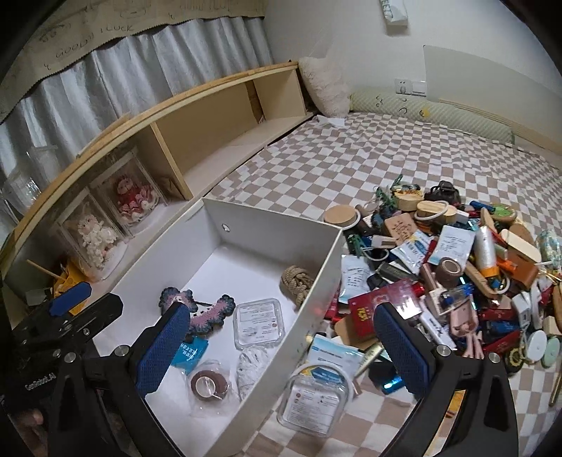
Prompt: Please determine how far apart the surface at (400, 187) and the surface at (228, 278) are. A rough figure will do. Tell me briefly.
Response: Somewhere around 17 inches.

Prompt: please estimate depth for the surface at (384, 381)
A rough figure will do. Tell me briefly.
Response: Estimated at 8 inches.

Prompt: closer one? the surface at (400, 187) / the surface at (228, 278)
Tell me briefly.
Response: The surface at (228, 278) is closer to the camera.

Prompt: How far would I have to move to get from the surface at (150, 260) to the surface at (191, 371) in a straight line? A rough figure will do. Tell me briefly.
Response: Just about 7 inches.

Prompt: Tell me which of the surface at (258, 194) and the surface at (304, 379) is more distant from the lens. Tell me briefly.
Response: The more distant is the surface at (258, 194).

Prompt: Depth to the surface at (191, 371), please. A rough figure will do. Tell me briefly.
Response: The depth is 10 inches.

